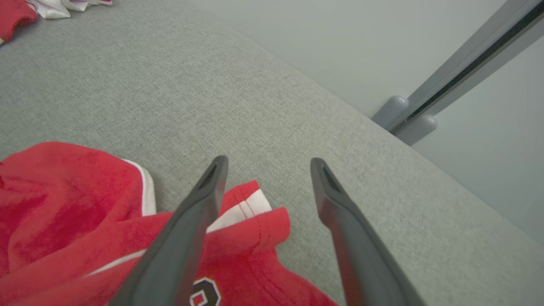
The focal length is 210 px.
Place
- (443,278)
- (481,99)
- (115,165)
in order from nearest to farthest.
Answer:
(115,165)
(443,278)
(481,99)

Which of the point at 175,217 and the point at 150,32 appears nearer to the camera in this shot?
the point at 175,217

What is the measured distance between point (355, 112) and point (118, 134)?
228mm

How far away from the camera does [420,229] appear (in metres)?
0.167

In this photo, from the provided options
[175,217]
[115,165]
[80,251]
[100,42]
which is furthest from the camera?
[100,42]

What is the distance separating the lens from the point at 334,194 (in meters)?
0.081

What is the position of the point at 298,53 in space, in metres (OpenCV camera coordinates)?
(0.067, -0.245, 0.522)

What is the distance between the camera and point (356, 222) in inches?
2.75

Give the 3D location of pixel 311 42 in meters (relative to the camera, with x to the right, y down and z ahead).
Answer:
(0.092, -0.252, 0.480)

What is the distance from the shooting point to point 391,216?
0.166 metres

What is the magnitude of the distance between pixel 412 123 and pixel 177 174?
485mm

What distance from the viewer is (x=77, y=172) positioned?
0.366 ft

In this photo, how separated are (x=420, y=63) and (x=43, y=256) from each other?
51.8 centimetres

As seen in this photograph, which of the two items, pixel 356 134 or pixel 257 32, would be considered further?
pixel 257 32

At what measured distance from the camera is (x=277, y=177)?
0.164 meters

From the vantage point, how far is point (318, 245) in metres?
0.143

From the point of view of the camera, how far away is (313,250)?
0.462 feet

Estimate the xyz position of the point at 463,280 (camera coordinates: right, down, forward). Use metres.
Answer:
(0.148, 0.101, 0.151)

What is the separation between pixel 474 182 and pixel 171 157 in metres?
0.605

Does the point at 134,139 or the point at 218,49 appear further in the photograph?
the point at 218,49

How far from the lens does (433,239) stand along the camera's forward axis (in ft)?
0.540

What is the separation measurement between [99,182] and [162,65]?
0.135 meters

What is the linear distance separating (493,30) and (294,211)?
40.4cm
